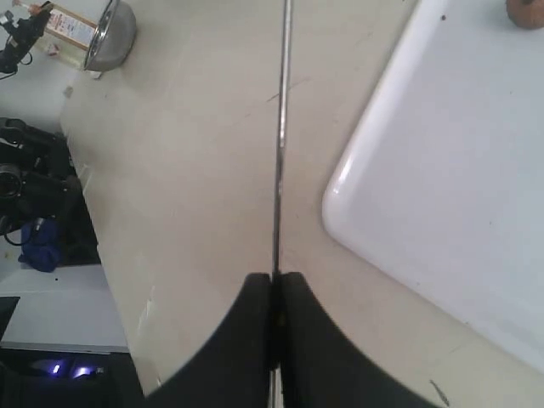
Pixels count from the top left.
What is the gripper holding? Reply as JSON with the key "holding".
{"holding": "a thin metal rod"}
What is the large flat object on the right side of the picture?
A white tray
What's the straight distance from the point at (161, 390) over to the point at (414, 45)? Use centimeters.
About 29.1cm
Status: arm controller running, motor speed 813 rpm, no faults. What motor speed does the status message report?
813 rpm
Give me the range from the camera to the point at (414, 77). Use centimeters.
About 29.1cm
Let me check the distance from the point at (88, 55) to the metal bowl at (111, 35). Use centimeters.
About 13.9cm
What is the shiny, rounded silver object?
A metal bowl
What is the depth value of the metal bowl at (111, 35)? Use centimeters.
About 112.4cm
